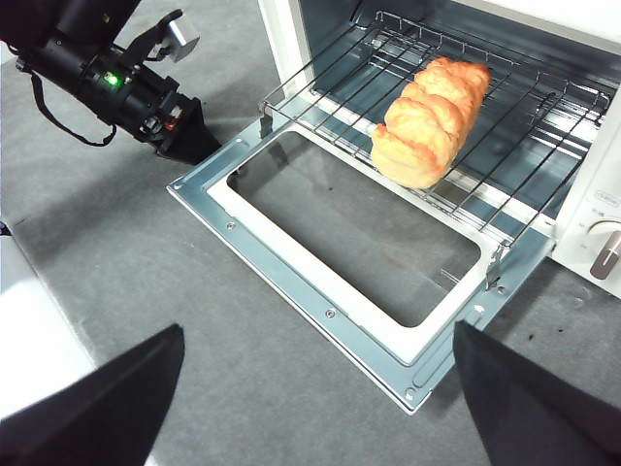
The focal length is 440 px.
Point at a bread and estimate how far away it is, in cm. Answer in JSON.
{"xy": [430, 120], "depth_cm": 29.3}
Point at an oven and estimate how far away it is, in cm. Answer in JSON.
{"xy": [382, 262], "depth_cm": 38.2}
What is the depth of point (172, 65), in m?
0.602
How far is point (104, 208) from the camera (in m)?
0.473
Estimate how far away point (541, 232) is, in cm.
31.8
